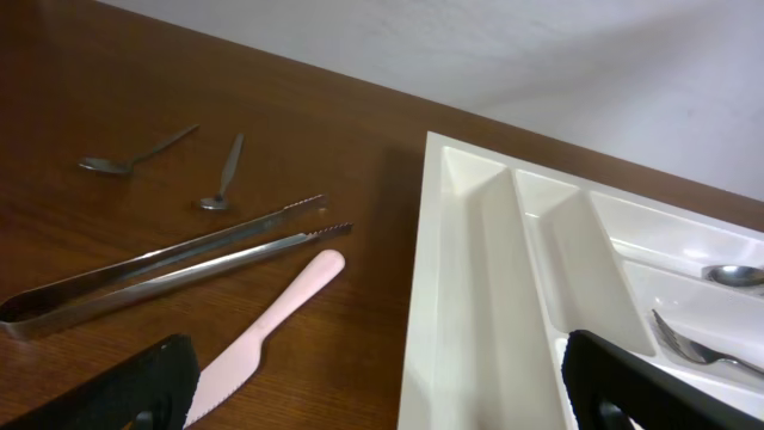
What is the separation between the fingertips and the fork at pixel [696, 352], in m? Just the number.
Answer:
0.368
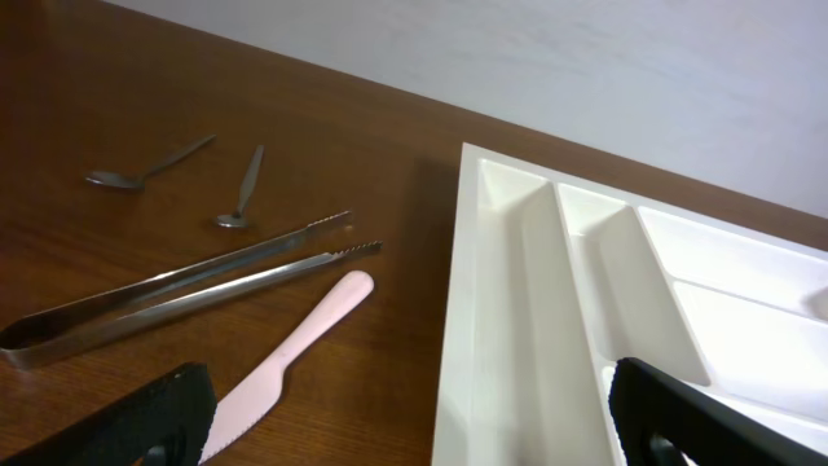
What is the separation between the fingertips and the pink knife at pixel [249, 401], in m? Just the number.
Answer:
0.165
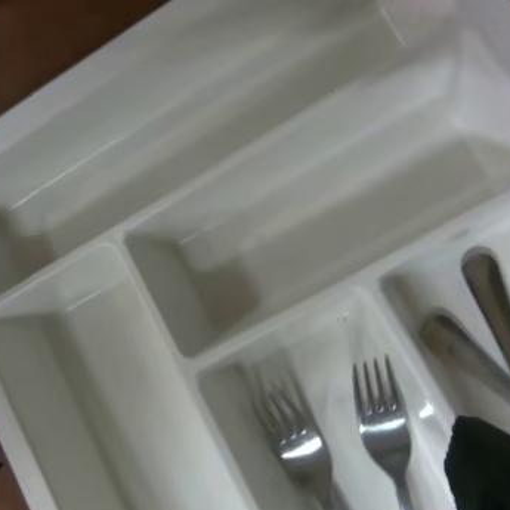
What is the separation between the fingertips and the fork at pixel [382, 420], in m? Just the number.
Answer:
0.200
